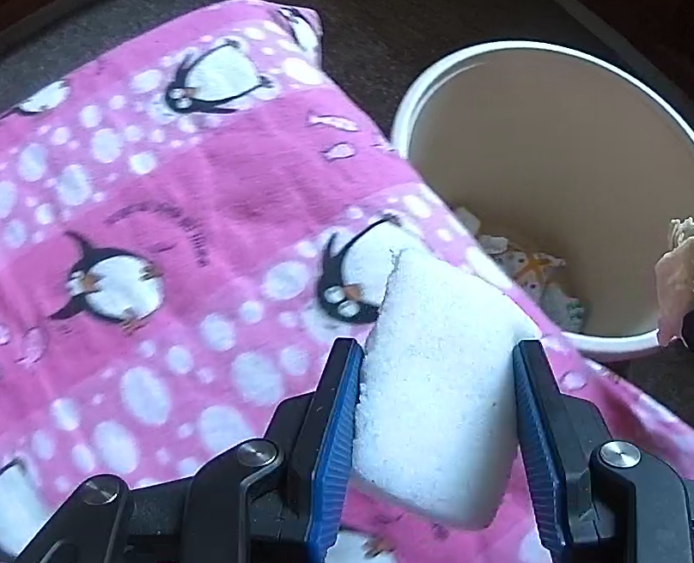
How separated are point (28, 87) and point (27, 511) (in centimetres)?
107.7

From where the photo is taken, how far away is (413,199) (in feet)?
0.757

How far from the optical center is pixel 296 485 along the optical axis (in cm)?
7.3

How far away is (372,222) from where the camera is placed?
22.2 centimetres

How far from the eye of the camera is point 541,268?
53.6cm

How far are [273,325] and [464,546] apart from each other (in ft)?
0.357

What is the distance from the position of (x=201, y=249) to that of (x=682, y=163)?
382mm

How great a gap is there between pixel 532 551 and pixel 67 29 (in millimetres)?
1299

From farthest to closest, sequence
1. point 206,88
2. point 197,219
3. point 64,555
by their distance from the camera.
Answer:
1. point 206,88
2. point 197,219
3. point 64,555

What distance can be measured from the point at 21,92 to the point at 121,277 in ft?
3.385

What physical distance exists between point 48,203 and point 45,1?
1.058 metres

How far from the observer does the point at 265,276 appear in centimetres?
21.4

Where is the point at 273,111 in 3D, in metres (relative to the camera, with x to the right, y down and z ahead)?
(-0.037, -0.081, 0.245)

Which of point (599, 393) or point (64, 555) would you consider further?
point (599, 393)

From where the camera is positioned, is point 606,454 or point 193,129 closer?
point 606,454

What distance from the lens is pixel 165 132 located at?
0.243 meters

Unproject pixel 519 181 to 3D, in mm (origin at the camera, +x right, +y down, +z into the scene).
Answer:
(174, -101, 513)

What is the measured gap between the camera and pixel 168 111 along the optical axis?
0.247m

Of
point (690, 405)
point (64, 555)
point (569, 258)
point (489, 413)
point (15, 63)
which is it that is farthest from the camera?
point (15, 63)

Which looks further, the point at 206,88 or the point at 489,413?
the point at 206,88

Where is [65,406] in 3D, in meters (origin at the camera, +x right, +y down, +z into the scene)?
(-0.117, 0.053, 0.192)

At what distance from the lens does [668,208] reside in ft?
1.305

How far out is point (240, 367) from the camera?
7.87 inches
